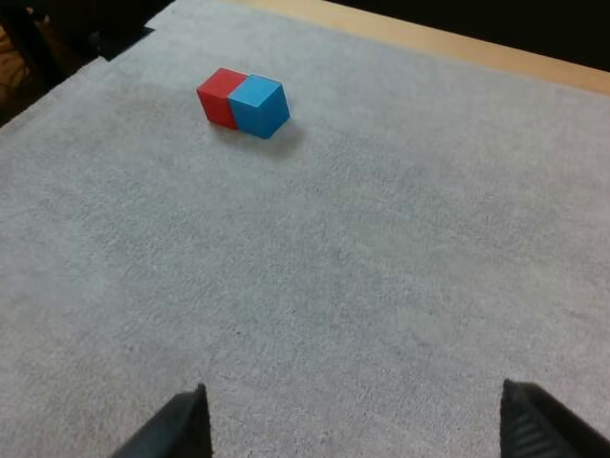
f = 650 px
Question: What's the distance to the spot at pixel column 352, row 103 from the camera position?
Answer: 65.4 centimeters

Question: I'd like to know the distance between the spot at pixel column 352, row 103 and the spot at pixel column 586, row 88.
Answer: 21.7 centimeters

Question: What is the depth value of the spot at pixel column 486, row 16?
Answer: 81.9 centimeters

